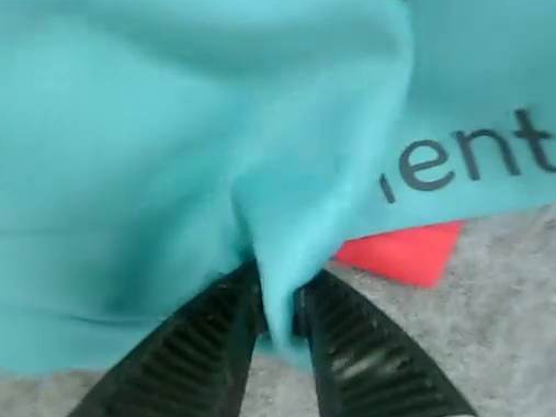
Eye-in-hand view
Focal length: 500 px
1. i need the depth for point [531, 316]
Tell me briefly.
That's 16.6 centimetres.
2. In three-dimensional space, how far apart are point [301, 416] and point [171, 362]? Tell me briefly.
Looks like 9.9 centimetres.
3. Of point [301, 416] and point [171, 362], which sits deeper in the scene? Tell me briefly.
Point [301, 416] is farther.
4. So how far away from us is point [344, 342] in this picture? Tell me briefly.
Close to 10.2 centimetres.
